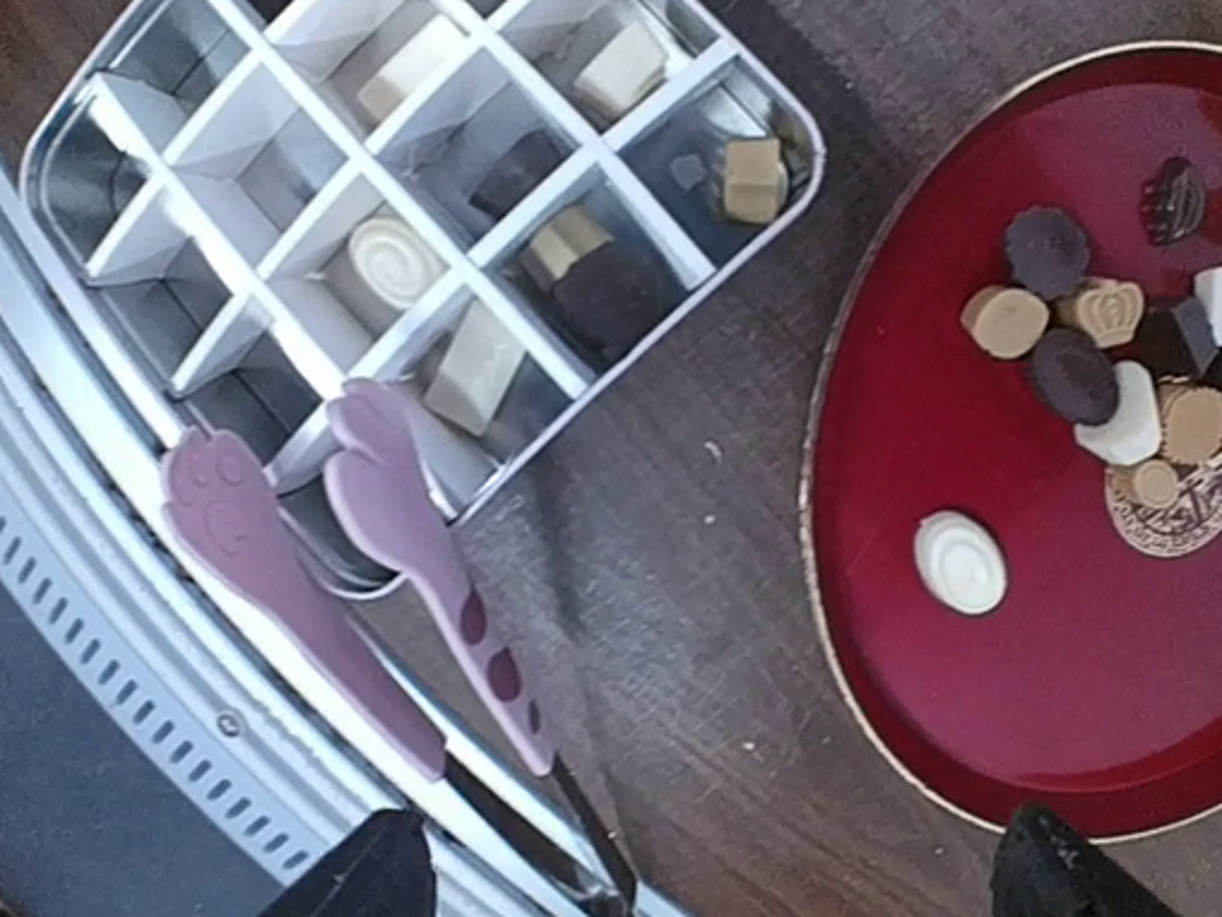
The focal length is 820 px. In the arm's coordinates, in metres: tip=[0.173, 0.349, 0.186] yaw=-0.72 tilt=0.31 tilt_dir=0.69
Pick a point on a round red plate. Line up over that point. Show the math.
Round red plate: at (1131, 689)
Spot straight below the gripper: (680, 529)
Offset right in the image ~ 0.179 m
Offset up in the image ~ -0.077 m
Image right, in the arm's axes = (cos(yaw), sin(yaw)) = (cos(-0.72), sin(-0.72)) = (0.752, -0.659)
Image up, in the arm's axes = (-sin(yaw), cos(yaw)) = (0.659, 0.752)
Move = offset right * image right + offset up * image up = 0.179 * (0.752, -0.659) + (-0.077) * (0.659, 0.752) = (0.084, -0.176) m
Target = tip + move = (0.173, 0.349) + (0.084, -0.176) = (0.257, 0.173) m
Distance to move = sqrt(0.084**2 + (-0.176)**2) = 0.195 m
Lined up already (within 0.02 m)? 0.195 >= 0.02, so no
